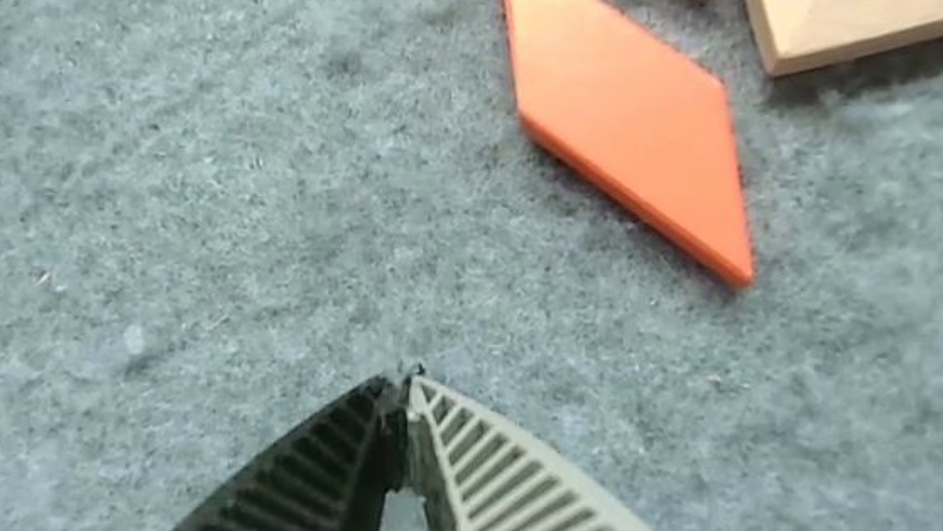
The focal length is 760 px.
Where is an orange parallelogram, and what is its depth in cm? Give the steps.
Location: (627, 107)
Edge pixels: (579, 172), (672, 46)
Size in the image = sqrt((672 - 579)**2 + (172 - 46)**2) = 157 px
Real size ~ 2.7 cm
Distance from the camera = focal length * real size / size in the image = 760 * 2.7 / 157 = 13.1 cm
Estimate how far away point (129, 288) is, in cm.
15.3
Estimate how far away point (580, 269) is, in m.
0.138
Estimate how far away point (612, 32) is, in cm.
13.2
